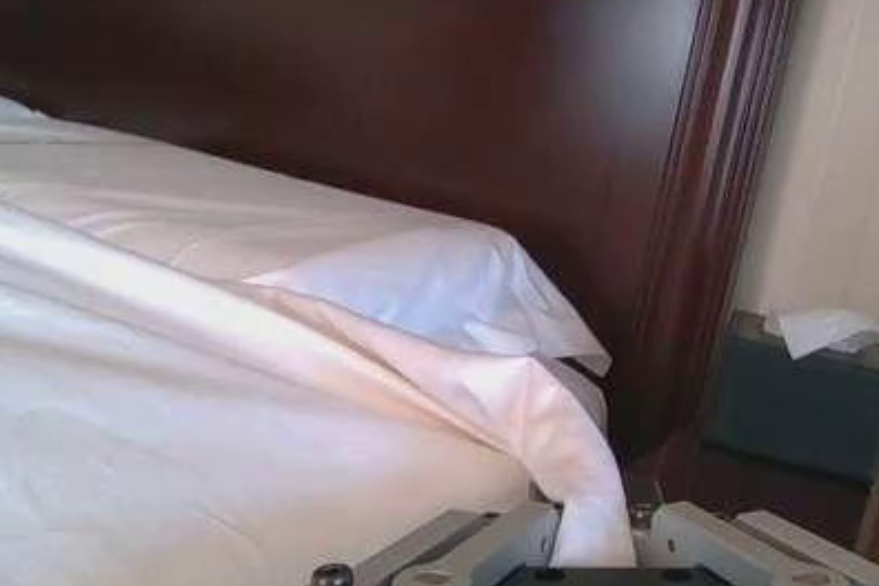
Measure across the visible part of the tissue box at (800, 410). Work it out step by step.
True size ≈ 8.1 cm
Endpoints: (786, 465), (815, 353)
Size in pixels = √((815 − 786)² + (465 − 353)²) = 116 px
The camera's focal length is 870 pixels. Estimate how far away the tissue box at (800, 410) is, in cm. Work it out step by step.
Distance from the camera = focal length × true size / size in pixels = 870 × 8.1 / 116 = 60.8 cm
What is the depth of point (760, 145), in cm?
83.6
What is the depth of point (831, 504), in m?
0.556
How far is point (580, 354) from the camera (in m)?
0.845
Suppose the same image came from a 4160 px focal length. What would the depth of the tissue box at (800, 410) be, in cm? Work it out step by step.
Distance from the camera = focal length × true size / size in pixels = 4160 × 8.1 / 116 = 290.5 cm
